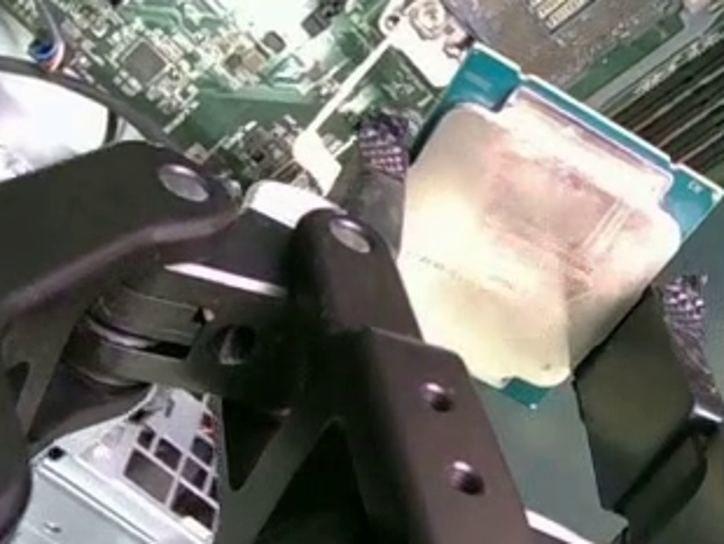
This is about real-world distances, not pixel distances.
**need distance the spot at pixel (706, 120) to the spot at pixel (10, 101)
Tell me briefly.**
They're about 250 millimetres apart.

**How far back from the lens is the spot at pixel (344, 290)? Tell me briefly.**
The spot at pixel (344, 290) sits about 101 millimetres away.

**From where the camera sits, does the spot at pixel (351, 47) lie nearer than the spot at pixel (655, 199)? Yes or no?**
no

**Guess how far the spot at pixel (505, 103) is from the lens. Tell me briefly.**
Roughly 135 millimetres from the viewpoint.

